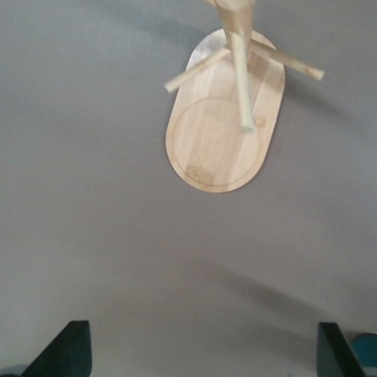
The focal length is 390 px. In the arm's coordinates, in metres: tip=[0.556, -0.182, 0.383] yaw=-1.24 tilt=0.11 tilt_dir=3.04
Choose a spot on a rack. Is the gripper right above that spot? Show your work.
Rack: pixel (225, 124)
Where the gripper would land: (233, 191)
Error right in the picture ≈ -0.008 m
Error up in the picture ≈ 0.093 m
Picture right, in the arm's axes = (cos(yaw), sin(yaw)) = (cos(-1.24), sin(-1.24)) = (0.325, -0.946)
Picture up, in the arm's axes = (-sin(yaw), cos(yaw)) = (0.946, 0.325)
Move = error right * picture right + error up * picture up = -0.008 * (0.325, -0.946) + 0.093 * (0.946, 0.325) = (0.085, 0.038) m
Target = tip + move = (0.556, -0.182) + (0.085, 0.038) = (0.641, -0.144) m
Distance to move = sqrt(0.085^2 + 0.038^2) = 0.093 m
Lined up (within 0.02 m)? 0.093 >= 0.02, so no
